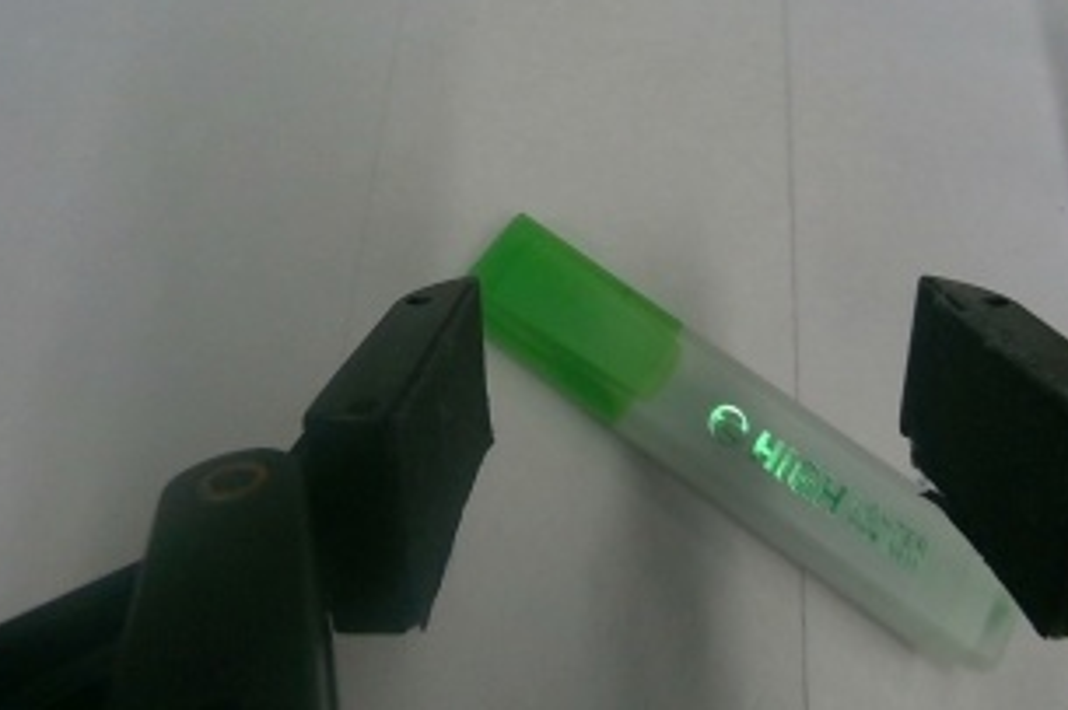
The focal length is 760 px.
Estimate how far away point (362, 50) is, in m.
0.170
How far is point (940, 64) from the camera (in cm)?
19.2
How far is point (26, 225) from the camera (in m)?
0.147
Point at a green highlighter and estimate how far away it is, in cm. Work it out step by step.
Location: (730, 456)
Endpoints: (485, 256), (1006, 634)
Apparent size = sqrt((1006 - 485)**2 + (634 - 256)**2) = 644 px
Physical size ~ 11.8 cm
Distance from the camera = focal length * physical size / apparent size = 760 * 11.8 / 644 = 13.9 cm
